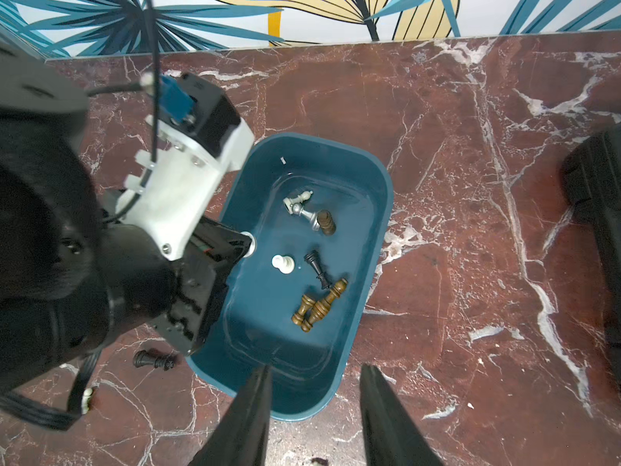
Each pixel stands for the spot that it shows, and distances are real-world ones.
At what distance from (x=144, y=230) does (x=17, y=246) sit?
77 mm

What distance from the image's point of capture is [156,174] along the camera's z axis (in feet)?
0.499

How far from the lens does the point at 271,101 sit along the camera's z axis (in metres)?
0.377

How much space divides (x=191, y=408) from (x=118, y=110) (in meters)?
0.436

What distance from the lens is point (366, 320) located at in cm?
29.0

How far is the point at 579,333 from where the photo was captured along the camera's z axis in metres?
0.251

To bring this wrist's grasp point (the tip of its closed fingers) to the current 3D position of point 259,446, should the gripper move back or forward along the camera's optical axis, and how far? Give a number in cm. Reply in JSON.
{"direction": "back", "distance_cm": 1.8}

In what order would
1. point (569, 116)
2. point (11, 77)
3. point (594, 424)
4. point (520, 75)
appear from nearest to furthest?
point (11, 77) → point (594, 424) → point (569, 116) → point (520, 75)

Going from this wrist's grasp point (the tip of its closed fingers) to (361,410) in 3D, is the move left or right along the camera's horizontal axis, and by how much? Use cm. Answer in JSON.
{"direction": "right", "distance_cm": 1.7}

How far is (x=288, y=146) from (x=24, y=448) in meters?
0.482

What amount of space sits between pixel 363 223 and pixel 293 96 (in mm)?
202

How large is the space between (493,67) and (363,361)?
36.8 cm

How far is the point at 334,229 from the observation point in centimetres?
30.9

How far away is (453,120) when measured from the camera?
31.9 cm

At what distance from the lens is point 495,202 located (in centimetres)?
29.0

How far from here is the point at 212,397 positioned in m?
0.305

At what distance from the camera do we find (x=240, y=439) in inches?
2.53

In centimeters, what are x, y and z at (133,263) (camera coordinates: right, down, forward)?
(-9.2, 1.5, 13.8)

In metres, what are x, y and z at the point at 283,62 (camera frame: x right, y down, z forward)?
(-0.039, -0.237, 0.387)

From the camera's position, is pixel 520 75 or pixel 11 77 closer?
pixel 11 77

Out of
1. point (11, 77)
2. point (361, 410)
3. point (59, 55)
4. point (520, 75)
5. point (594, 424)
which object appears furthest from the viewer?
point (59, 55)

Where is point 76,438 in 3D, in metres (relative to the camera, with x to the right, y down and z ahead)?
(-0.286, 0.234, 0.326)

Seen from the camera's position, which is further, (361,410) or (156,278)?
(156,278)

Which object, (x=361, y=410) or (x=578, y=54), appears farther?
(x=578, y=54)

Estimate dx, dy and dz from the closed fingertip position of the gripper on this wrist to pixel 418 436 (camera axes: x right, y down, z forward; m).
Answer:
(0.025, -0.003, -0.031)

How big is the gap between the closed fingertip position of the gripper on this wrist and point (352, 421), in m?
0.224

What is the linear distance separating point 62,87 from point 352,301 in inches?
10.31
